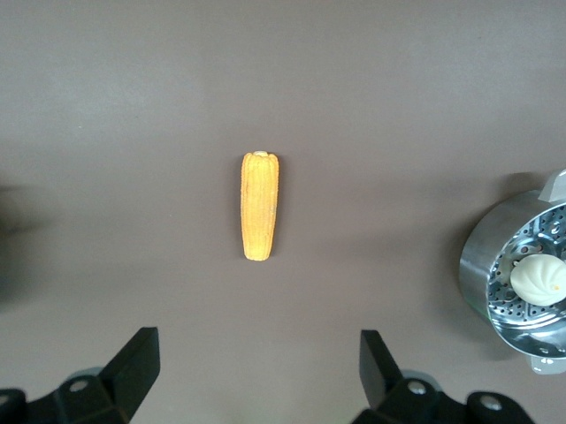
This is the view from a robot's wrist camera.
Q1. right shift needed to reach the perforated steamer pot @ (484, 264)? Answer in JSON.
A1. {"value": true}

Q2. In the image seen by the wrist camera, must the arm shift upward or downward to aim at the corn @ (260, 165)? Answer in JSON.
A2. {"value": "up"}

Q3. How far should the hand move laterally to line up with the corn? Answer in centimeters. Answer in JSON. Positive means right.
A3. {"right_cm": -1.9}

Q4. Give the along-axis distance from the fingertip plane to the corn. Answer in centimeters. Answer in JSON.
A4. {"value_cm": 29.9}

